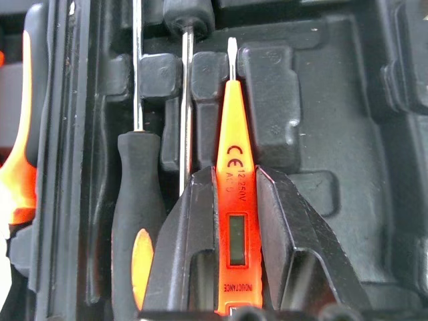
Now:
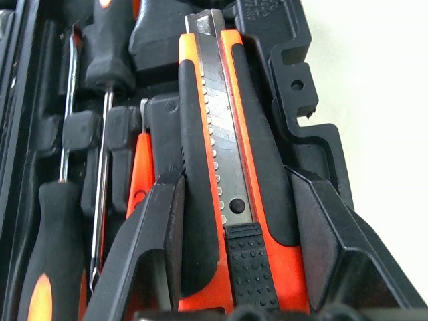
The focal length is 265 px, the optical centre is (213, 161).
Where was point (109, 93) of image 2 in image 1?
[189, 33]
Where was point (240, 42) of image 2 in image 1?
out of view
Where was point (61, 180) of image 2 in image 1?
[140, 131]
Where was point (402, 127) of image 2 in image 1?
out of view
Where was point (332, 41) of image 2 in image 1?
out of view
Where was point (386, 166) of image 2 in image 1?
out of view
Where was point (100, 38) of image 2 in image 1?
out of view
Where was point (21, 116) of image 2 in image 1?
[88, 52]
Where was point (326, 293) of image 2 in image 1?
on the gripper
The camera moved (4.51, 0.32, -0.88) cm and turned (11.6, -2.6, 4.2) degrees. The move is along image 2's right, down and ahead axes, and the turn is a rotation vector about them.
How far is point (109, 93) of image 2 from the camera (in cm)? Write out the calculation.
Match in image 1: (189, 33)
Lens distortion: small
Corrected for the turn = (189, 33) rotated by (-11.6, 2.6, -4.2) degrees = (196, 96)
Parallax in x = 196 - 109 = 87 px
Pixels from centre = 196 - 213 = -17 px
Depth = (focal length * move right - pixels from centre * move ahead) / parallax = (265 * 4.51 - (-17) * (-0.88)) / 87 = (1195.15 - 14.96) / 87 = 1180.19 / 87 = 13.6 cm
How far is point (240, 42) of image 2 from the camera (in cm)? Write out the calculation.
Match in image 1: out of view, so can't triangulate
Estimated depth ~ 10.9 cm
